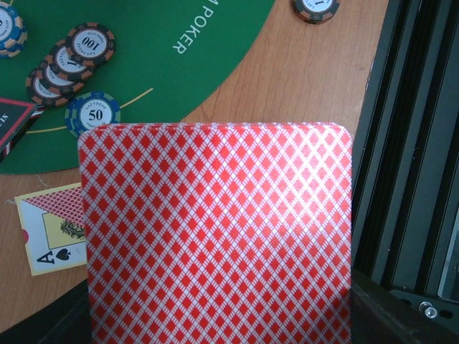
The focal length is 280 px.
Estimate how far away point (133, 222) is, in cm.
6.6
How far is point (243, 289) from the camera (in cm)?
6.9
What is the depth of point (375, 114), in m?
0.254
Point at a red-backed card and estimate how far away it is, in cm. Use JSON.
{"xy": [217, 223], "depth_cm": 6.8}
